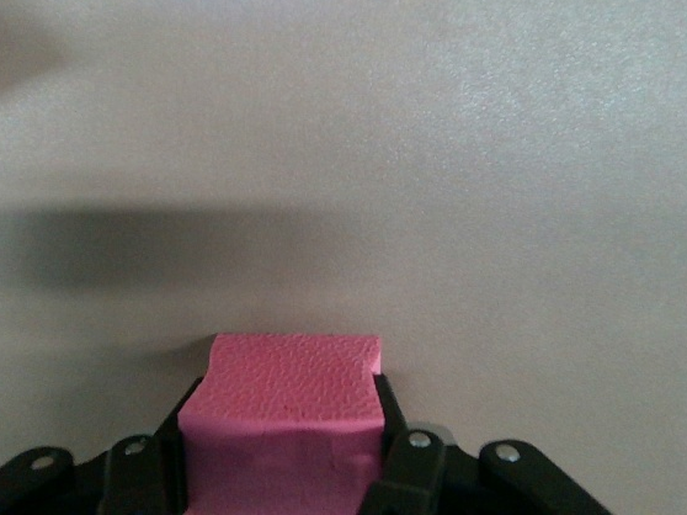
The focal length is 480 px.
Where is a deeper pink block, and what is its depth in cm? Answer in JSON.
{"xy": [280, 423], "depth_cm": 11.7}
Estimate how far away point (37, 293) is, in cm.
17.5
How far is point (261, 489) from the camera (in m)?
0.118
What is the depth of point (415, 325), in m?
0.171
